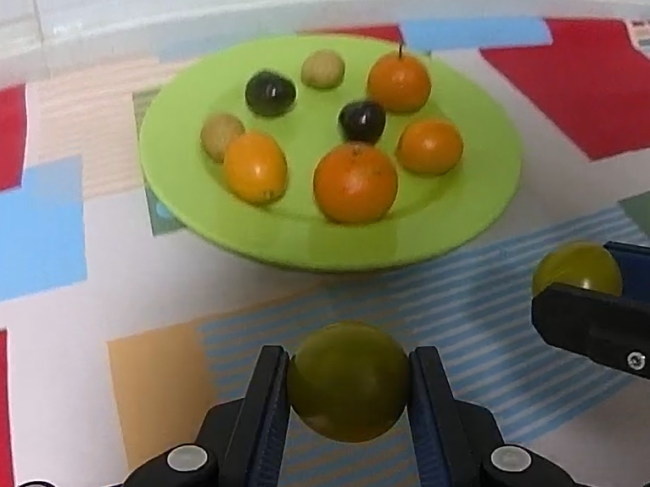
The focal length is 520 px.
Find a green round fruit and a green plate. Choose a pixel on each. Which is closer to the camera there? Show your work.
Green round fruit: pixel (351, 374), depth ≈ 10.7 cm
Green plate: pixel (436, 214), depth ≈ 25.7 cm
Comparison: 10.7 < 25.7
Closer: green round fruit
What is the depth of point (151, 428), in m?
0.180
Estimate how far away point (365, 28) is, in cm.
39.2
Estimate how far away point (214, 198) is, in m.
0.249
